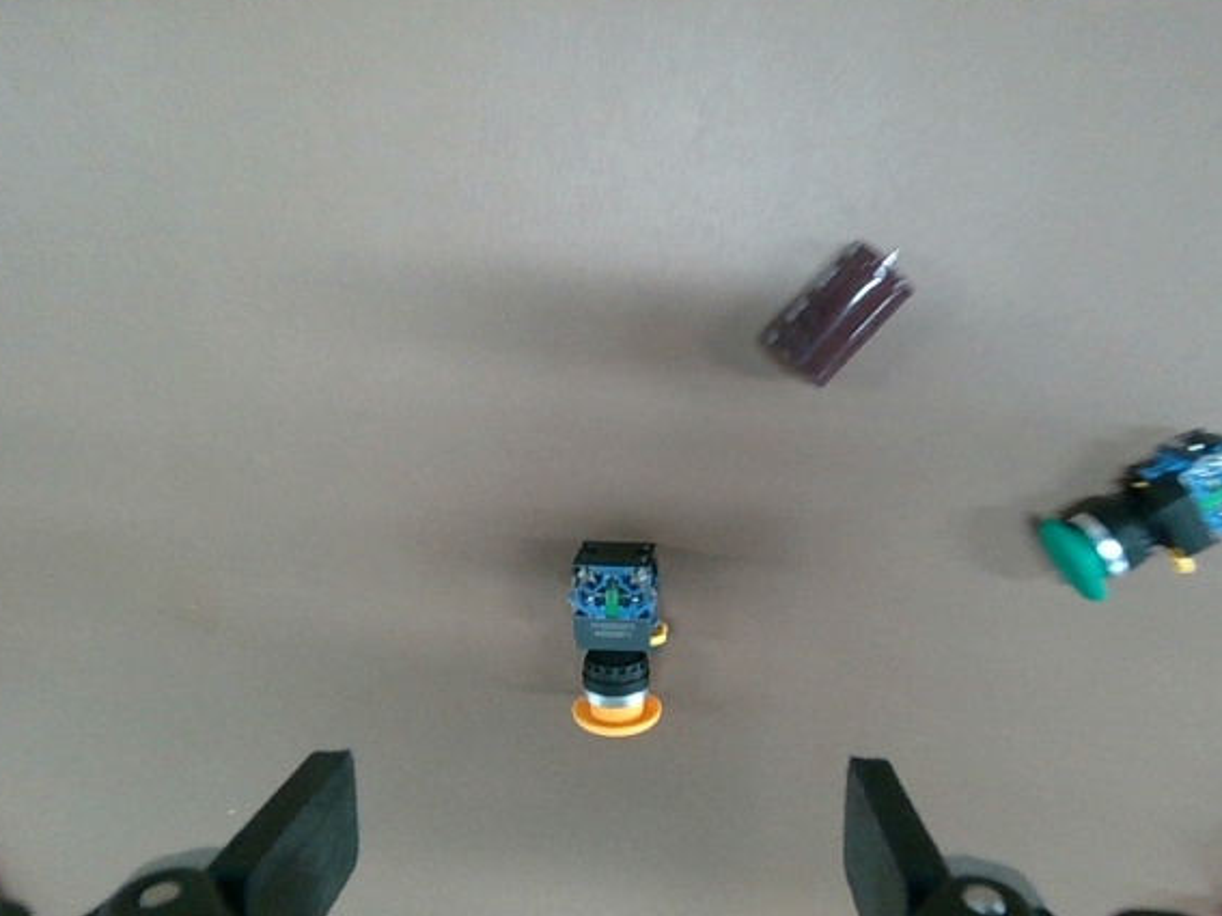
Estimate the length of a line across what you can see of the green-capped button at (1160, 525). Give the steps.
Actual size: about 4.6 cm
Edges: (1127, 468), (1187, 570)
Apparent size = sqrt((1187 - 1127)^2 + (570 - 468)^2) = 118 px
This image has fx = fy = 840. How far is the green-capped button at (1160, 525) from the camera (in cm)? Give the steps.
Depth = focal length * actual size / apparent size = 840 * 4.6 / 118 = 32.7 cm
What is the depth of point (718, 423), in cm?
35.0
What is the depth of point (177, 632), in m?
0.391
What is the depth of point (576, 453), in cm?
35.7
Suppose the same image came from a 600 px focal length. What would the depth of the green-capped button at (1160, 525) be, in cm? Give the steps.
Depth = focal length * actual size / apparent size = 600 * 4.6 / 118 = 23.4 cm
